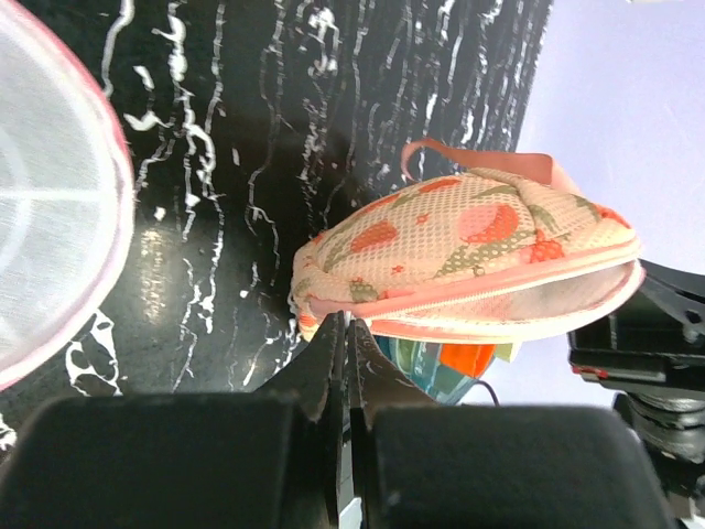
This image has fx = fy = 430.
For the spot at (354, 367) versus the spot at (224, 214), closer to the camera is the spot at (354, 367).
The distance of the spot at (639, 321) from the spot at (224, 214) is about 257 millimetres.
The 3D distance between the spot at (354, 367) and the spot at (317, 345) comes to 17 millimetres.
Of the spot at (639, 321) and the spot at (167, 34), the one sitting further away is the spot at (639, 321).
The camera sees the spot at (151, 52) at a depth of 203 millimetres.
